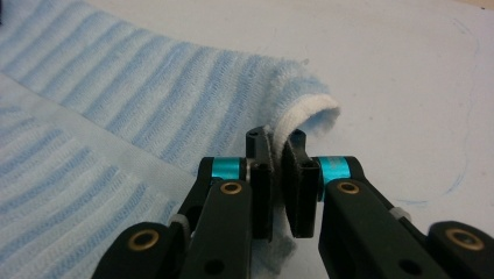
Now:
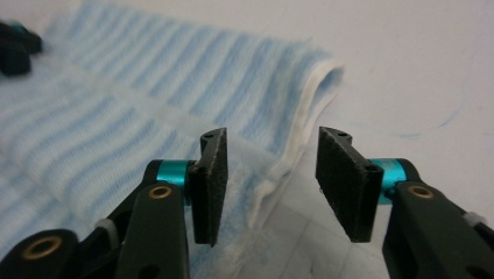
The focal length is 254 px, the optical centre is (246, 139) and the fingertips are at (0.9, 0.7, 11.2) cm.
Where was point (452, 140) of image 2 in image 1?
[460, 210]
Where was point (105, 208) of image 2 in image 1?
out of view
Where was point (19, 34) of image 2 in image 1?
out of view
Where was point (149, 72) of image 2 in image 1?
[109, 97]
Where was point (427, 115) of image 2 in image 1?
[431, 178]
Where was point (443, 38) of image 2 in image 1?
[439, 88]
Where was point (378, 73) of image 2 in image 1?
[376, 121]
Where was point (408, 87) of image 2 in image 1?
[409, 142]
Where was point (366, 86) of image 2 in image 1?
[365, 136]
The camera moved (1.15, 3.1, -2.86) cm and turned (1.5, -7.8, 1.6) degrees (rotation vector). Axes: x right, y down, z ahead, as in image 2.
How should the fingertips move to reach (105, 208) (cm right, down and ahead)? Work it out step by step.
Match in image 1: out of view, so can't triangulate
Depth ≈ 13.2 cm
Right of the camera = (x - centre x) * depth / focal length = (105 - 246) * 13.2 / 254 = -7.3 cm
Down from the camera = (y - centre y) * depth / focal length = (208 - 139) * 13.2 / 254 = 3.6 cm
From the fingertips = (right, down, depth) - fingertips = (-7.3, 3.6, 13.2) - (0.9, 0.7, 11.2) = (-8.2, 2.9, 2.0) cm
Between the fingers? no
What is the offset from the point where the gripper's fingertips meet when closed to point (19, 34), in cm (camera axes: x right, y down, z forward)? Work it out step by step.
Match in image 1: out of view, so can't triangulate
Depth ≈ 20.0 cm
Right of the camera = (x - centre x) * depth / focal length = (19 - 246) * 20.0 / 254 = -17.9 cm
Down from the camera = (y - centre y) * depth / focal length = (34 - 139) * 20.0 / 254 = -8.3 cm
From the fingertips = (right, down, depth) - fingertips = (-17.9, -8.3, 20.0) - (0.9, 0.7, 11.2) = (-18.8, -9.0, 8.8) cm
Between the fingers? no
